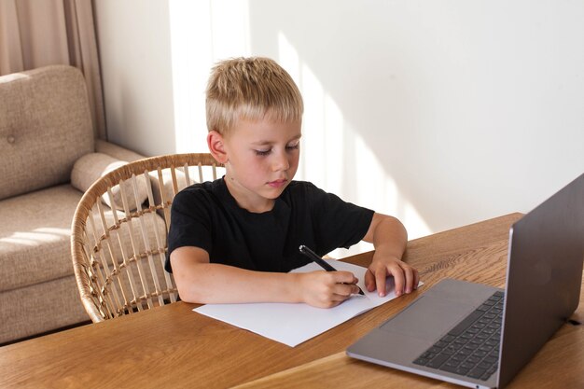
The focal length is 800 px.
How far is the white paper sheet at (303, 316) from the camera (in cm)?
120.0
